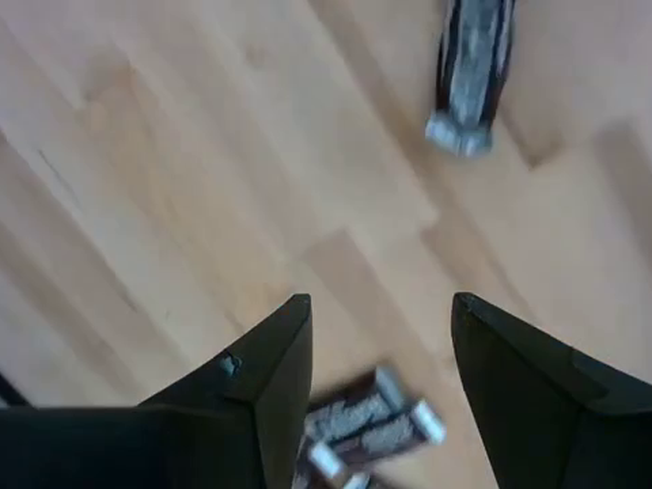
Question: How much more distant from the viewpoint is the spot at pixel (15,230) than the spot at pixel (307,188), in centimetres? Round it. Use a full sentence.
Answer: The difference in camera distance, the spot at pixel (15,230) minus the spot at pixel (307,188), is 6 centimeters.

Question: Which is the far one, the spot at pixel (137,102) or the spot at pixel (523,93)? Use a full sentence.
Answer: Comparing how far the spot at pixel (137,102) and the spot at pixel (523,93) are from the camera, the farther is the spot at pixel (137,102).

Question: Determine whether the spot at pixel (317,106) is located at a distance greater than 32 centimeters from the camera. (Y/N)
Answer: N.

Question: Estimate the distance from the camera to the spot at pixel (569,328). I need it in centimetres. Round it. Use a full sentence.
Answer: From where the picture was taken, the spot at pixel (569,328) is about 21 centimeters away.

Question: How much is the distance from the spot at pixel (137,102) to the spot at pixel (317,106), in centimetres? Round it. Use a full sentence.
Answer: In the real scene, the spot at pixel (137,102) and the spot at pixel (317,106) are separated by 9 centimeters, point to point.

Question: Find the depth of the spot at pixel (159,203). I need it in centimetres. Round it. Use a full sentence.
Answer: The distance between the camera and the spot at pixel (159,203) comes out to 24 centimeters.

Question: If I drew a straight line from the spot at pixel (15,230) to the spot at pixel (307,188), how long would it be, in centimetres? Round it. Use a full sentence.
Answer: The real-world distance between the spot at pixel (15,230) and the spot at pixel (307,188) is approximately 18 centimeters.

